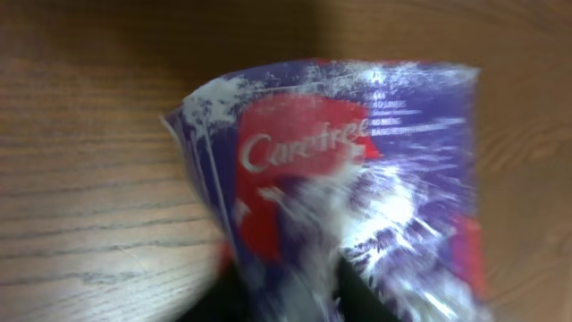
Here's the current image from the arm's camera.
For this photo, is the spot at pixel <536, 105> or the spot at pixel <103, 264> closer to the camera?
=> the spot at pixel <103, 264>
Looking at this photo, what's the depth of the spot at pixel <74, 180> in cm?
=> 16.3 centimeters
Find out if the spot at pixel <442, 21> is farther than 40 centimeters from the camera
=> no
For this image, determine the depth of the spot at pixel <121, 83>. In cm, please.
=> 16.8 centimeters
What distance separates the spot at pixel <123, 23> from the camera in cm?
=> 16.4 centimeters
